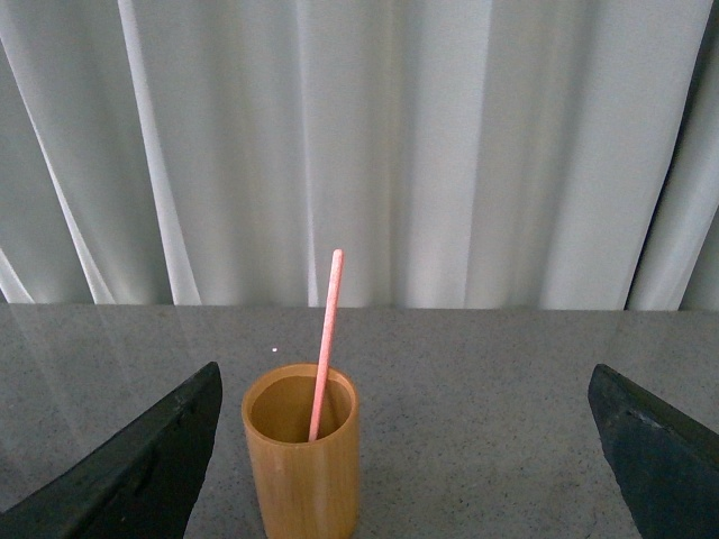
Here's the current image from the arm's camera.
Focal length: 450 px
Check which of the holder at [301, 460] and pixel [103, 23] is farther from the camera. Return JSON.
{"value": "pixel [103, 23]"}
Now determine: pixel [176, 427] or pixel [81, 145], which is farther from the camera? Return JSON.
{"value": "pixel [81, 145]"}
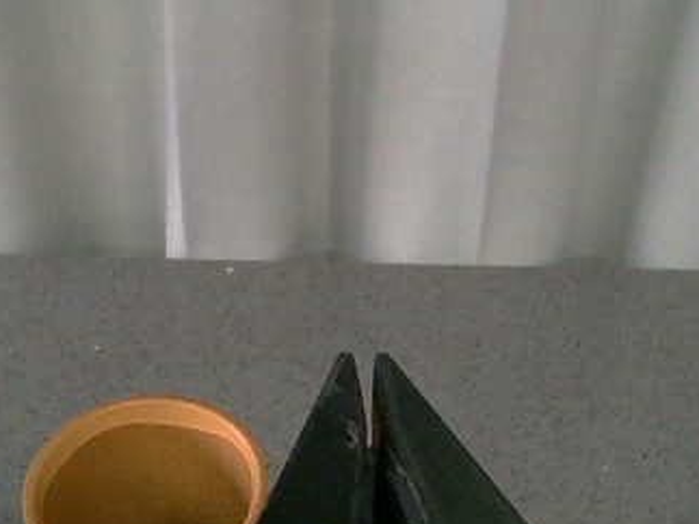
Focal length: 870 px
Now determine: pixel [334, 124] or pixel [66, 503], which is farther from the camera? Return JSON.
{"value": "pixel [334, 124]"}
